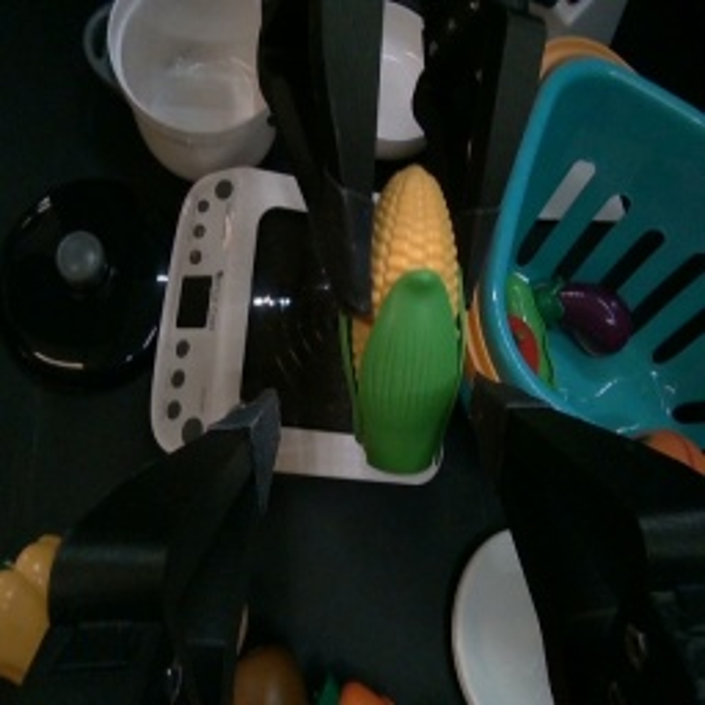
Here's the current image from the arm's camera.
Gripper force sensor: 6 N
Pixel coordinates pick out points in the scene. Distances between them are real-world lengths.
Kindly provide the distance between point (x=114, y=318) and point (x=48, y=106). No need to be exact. roughly 16cm
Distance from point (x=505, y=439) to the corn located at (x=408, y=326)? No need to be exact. roughly 4cm
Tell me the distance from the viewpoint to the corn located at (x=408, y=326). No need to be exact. roughly 12cm
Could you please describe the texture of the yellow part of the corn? Bumpy rows of kernels
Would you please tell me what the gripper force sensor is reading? The gripper force sensor is reading 6 N.
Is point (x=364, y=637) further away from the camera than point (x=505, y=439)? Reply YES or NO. YES
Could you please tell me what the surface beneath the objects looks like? The objects are on a dark, nearly black surface.
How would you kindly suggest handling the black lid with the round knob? Please lift it gently by its knob and keep it level so that it doesn't slip.
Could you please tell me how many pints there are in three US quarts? There are six US pints in three US quarts.
